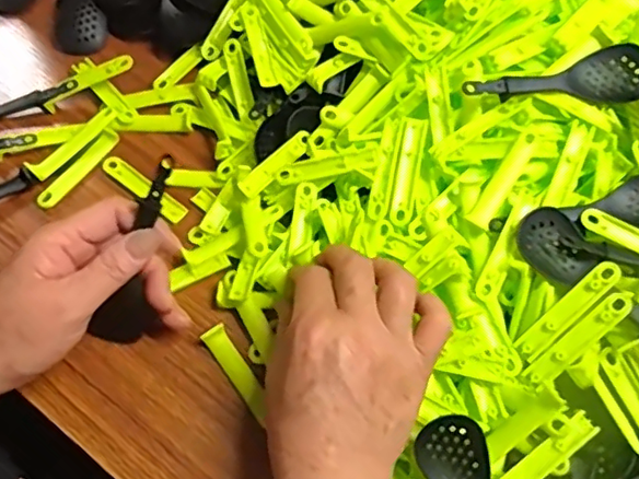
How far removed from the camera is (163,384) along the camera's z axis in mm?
406

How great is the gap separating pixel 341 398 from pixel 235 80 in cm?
27.8

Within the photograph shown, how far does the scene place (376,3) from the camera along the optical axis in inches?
18.10

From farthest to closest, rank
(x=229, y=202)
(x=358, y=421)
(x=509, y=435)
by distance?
(x=229, y=202) → (x=509, y=435) → (x=358, y=421)

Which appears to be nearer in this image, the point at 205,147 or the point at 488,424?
the point at 488,424

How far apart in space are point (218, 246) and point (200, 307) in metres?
0.04

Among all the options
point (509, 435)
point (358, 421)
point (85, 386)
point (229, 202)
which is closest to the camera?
point (358, 421)

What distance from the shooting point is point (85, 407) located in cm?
39.7

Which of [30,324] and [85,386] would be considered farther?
[85,386]

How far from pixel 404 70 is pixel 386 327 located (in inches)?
7.84

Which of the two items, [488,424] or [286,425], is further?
[488,424]

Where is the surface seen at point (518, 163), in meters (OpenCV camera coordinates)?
(0.128, -0.049, 0.400)

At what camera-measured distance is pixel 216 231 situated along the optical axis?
1.473 feet

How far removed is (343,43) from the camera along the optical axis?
1.525 ft

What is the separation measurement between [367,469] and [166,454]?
133mm

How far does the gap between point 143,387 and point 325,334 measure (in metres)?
0.14

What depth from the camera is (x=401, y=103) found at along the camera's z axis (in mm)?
439

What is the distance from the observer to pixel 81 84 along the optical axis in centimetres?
49.1

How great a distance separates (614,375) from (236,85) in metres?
0.34

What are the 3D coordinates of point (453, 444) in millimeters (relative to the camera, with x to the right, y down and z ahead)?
(78, 119, 359)

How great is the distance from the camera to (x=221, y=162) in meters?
0.47

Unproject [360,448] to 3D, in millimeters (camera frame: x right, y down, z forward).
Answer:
(21, 109, 324)

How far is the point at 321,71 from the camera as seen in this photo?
0.47m
